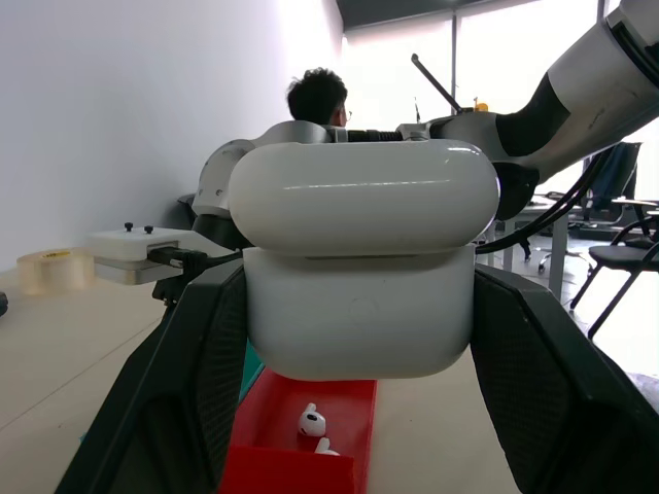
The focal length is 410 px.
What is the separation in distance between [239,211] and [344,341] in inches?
1.35

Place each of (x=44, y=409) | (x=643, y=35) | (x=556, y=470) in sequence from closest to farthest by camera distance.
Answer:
(x=556, y=470) → (x=643, y=35) → (x=44, y=409)

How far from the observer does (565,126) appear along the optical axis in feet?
0.92

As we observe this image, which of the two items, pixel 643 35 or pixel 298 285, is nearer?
pixel 298 285

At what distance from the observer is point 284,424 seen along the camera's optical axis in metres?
0.29

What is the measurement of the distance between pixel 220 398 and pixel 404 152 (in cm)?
5.7

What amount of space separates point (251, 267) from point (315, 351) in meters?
0.02

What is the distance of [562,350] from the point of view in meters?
0.06

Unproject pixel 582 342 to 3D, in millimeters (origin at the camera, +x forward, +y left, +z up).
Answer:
(63, -40, -15)

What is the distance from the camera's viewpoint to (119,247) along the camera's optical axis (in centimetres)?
23.1

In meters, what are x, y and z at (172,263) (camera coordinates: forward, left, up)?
(0.237, 0.092, -0.009)

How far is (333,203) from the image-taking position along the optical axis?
76 millimetres

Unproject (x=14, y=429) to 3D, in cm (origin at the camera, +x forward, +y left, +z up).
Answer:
(32.0, 25.0, -14.4)

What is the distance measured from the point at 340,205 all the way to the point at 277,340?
0.03m

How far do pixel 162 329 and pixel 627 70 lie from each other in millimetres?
299

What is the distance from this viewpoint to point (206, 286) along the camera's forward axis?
0.08 m

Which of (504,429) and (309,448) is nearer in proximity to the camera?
(504,429)

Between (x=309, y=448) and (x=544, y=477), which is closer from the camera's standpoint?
(x=544, y=477)

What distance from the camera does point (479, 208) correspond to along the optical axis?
75 mm

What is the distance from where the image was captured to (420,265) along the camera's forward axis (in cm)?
8.5

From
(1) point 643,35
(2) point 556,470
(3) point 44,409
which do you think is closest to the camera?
(2) point 556,470

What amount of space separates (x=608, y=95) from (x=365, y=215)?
0.27 meters

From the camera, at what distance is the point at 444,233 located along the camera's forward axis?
7.8 cm
